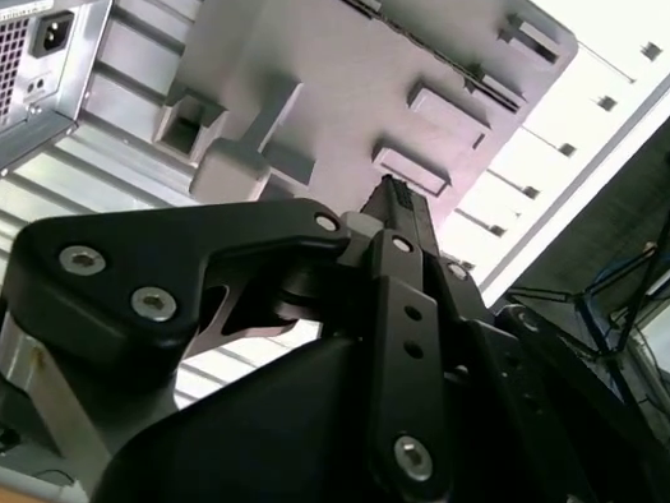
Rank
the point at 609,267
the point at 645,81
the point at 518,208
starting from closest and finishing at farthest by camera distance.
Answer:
the point at 645,81, the point at 518,208, the point at 609,267

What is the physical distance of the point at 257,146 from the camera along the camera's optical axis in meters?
0.241

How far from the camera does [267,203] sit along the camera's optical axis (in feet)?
0.378

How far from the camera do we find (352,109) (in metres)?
0.342

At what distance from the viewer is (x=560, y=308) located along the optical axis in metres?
1.347

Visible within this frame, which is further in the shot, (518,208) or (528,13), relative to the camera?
(518,208)

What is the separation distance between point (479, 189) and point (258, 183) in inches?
8.16

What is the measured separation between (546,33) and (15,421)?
329 millimetres

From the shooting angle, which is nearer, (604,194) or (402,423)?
(402,423)

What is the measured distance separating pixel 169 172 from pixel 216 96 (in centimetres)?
7.6

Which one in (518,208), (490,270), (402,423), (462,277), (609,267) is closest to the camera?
(402,423)

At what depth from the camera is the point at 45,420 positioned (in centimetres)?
8.2

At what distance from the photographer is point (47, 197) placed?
16.13 inches

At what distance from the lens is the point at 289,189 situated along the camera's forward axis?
1.246ft

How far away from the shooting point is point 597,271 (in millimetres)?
1345

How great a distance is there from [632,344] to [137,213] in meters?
1.273

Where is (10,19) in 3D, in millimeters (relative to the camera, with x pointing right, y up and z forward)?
(-145, 103, 229)

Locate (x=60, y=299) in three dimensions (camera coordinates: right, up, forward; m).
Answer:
(-0.039, -0.007, 0.073)

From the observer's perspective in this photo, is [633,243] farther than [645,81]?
Yes

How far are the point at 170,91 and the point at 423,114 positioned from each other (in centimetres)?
17.2

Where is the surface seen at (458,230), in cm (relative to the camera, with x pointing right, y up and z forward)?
(9.8, 1.7, 39.5)

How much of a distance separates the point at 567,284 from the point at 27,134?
53.32 inches

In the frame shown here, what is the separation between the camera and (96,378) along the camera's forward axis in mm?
77
